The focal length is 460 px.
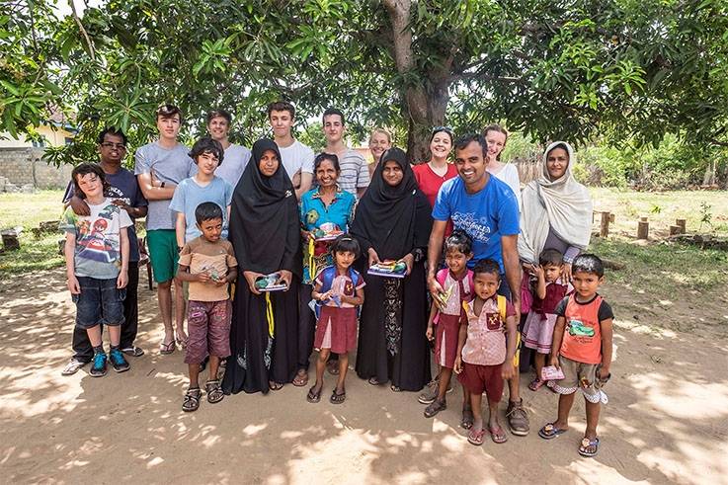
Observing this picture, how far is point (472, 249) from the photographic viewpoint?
288 cm

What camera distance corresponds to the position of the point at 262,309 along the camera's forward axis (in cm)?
326

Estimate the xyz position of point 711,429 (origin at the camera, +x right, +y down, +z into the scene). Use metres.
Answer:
(2.20, 1.18, 2.94)

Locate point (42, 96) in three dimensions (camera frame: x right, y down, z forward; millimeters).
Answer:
(-1955, -890, 2822)

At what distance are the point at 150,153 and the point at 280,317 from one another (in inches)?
66.2

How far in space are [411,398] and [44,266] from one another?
280 inches

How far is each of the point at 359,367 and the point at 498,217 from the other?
1.59 metres

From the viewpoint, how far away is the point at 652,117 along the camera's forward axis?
5.52m

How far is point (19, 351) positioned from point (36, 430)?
1.63m

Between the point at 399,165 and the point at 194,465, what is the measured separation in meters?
2.16

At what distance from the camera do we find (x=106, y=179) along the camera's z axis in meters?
3.63

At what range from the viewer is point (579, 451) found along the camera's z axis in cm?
265

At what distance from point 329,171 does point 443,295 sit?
3.86 ft

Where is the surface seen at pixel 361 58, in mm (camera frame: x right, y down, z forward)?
(-37, -2289, 5773)

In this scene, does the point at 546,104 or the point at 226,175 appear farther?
the point at 546,104

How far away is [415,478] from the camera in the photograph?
8.04ft

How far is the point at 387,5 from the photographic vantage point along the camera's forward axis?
496cm

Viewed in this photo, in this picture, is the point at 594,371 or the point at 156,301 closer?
the point at 594,371

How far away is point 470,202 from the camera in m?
2.81

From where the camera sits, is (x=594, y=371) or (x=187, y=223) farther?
(x=187, y=223)

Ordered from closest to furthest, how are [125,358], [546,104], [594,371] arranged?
[594,371]
[125,358]
[546,104]

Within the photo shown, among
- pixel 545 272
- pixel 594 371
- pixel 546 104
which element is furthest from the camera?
pixel 546 104

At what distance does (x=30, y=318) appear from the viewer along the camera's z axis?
16.6ft
